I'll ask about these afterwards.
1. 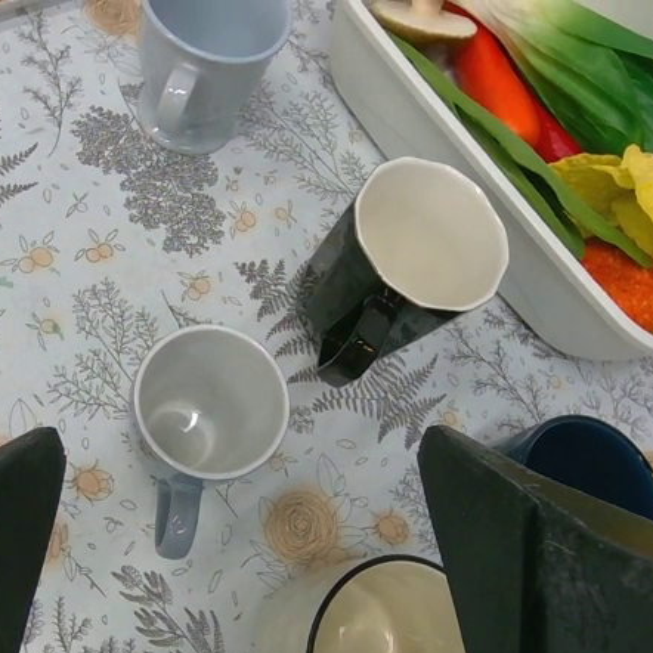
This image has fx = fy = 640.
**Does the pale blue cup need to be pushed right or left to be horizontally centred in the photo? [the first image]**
Right.

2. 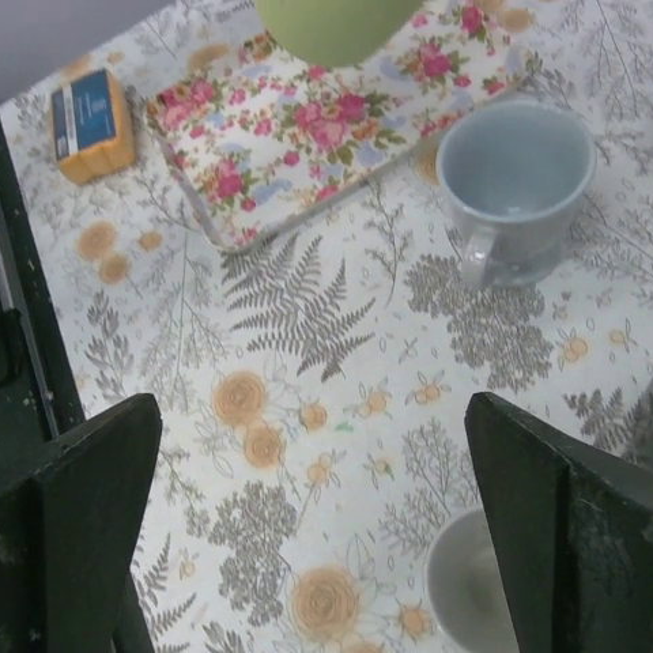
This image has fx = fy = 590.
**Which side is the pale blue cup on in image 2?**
Right.

